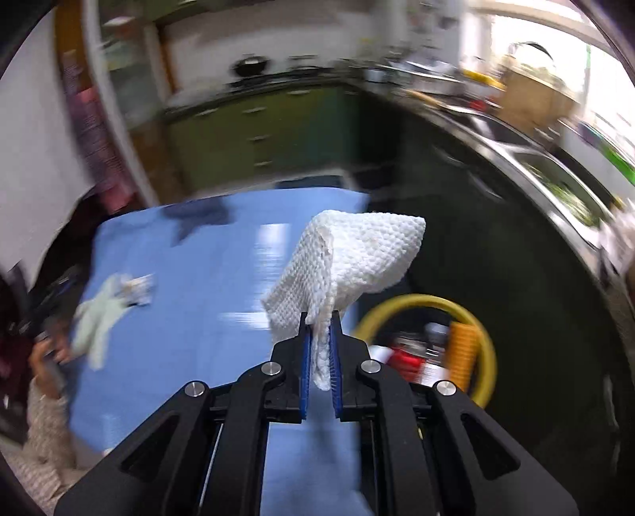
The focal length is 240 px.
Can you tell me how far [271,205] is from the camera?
1.557 ft

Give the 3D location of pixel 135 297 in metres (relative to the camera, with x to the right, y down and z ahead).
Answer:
(-0.318, 0.064, 0.343)

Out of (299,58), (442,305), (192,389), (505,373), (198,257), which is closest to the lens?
(192,389)

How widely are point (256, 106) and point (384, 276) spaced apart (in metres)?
1.692

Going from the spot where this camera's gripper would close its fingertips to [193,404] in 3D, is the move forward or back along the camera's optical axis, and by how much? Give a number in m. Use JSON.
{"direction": "back", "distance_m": 0.074}

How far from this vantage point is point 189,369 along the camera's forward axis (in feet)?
0.932

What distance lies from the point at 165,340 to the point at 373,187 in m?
1.669

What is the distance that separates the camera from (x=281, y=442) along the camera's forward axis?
0.222 meters

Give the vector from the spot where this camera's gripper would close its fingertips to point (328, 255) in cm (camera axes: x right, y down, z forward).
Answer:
(0.6, -3.9, 0.3)

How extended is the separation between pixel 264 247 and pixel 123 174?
122.8 cm

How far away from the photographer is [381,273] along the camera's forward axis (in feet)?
0.444

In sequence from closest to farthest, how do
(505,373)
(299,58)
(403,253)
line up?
(403,253) → (505,373) → (299,58)

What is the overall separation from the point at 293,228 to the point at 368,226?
0.305 m

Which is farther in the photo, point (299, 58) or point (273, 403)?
point (299, 58)

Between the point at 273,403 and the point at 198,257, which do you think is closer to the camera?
the point at 273,403

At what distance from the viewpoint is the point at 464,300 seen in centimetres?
70.0

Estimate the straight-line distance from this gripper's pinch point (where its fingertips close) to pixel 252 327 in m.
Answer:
0.220

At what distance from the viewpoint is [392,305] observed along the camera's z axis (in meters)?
0.376

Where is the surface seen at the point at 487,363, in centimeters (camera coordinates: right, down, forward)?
(26.9, 16.1, 28.6)

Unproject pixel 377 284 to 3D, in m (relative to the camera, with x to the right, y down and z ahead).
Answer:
(0.035, 0.013, 0.135)

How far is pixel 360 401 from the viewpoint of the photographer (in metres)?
0.062

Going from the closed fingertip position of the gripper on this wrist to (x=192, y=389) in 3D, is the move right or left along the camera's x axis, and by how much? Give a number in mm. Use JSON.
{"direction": "left", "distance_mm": 39}

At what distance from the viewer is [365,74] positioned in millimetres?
1194

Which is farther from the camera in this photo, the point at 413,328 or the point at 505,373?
the point at 505,373

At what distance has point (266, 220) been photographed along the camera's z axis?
0.455 metres

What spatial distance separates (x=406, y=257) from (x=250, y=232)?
1.164 feet

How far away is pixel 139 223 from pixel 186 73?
6.072 feet
